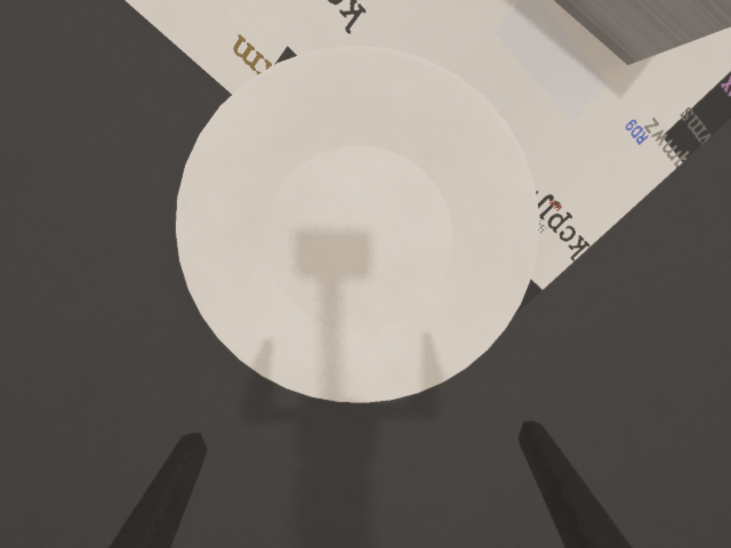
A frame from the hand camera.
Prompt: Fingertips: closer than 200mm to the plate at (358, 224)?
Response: Yes

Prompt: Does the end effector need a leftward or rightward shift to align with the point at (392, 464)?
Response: Right

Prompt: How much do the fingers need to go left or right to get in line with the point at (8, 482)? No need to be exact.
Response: Left 306mm

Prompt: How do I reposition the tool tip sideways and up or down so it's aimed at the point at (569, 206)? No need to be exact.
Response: Right 138mm / up 22mm

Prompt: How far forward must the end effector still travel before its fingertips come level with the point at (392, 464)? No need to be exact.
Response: About 100mm

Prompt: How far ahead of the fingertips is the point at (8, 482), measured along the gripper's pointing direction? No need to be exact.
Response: About 102mm

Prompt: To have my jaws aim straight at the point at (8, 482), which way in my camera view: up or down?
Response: Down

